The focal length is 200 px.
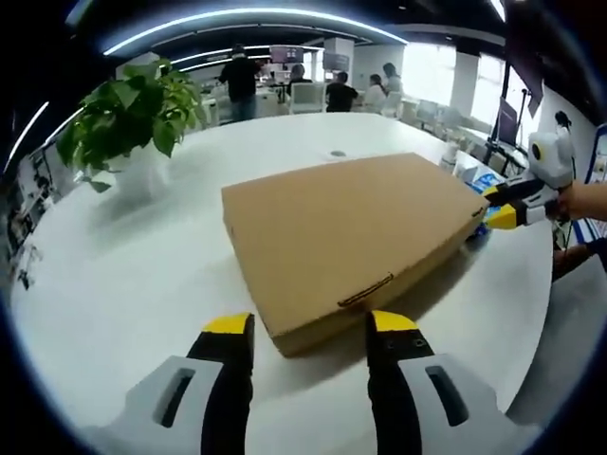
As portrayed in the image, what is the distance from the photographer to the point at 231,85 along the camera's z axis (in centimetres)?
189.5

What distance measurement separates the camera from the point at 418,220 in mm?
155

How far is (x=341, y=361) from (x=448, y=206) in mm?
185

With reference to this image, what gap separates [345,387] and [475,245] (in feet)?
0.98

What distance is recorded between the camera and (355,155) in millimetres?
488

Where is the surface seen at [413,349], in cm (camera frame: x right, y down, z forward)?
(4.4, 5.3, 6.5)

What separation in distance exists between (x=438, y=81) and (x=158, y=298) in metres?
5.77

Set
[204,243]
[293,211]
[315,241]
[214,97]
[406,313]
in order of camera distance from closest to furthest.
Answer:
[315,241], [293,211], [406,313], [204,243], [214,97]

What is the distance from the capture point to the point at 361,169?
21.7cm

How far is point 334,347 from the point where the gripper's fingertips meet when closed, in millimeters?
75

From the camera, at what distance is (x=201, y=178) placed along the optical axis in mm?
395

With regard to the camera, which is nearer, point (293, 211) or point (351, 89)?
point (293, 211)

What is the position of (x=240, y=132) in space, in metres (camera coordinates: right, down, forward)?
(-0.268, -0.355, 0.669)

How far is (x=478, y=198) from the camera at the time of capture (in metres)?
0.19

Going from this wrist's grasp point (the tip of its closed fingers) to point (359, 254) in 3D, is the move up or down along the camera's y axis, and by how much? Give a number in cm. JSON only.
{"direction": "up", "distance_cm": 3.2}

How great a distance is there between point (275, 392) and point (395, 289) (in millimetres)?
133

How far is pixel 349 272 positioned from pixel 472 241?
297 mm

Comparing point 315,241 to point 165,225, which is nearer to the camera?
point 315,241

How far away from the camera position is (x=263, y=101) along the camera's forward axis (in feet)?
8.01

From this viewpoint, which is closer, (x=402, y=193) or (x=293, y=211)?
(x=293, y=211)

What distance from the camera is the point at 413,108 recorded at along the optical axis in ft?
11.87

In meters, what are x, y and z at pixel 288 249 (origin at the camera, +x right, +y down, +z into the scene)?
(-0.014, 0.015, 0.128)

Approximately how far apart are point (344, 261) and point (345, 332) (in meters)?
0.09

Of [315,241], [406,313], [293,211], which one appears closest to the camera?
[315,241]

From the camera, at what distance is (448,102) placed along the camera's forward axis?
10.730 ft

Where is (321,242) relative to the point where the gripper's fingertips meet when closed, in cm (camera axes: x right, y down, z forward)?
(0.9, -4.0, 0.9)

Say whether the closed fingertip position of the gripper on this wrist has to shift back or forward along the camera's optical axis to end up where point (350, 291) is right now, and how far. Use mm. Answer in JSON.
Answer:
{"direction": "back", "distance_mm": 18}
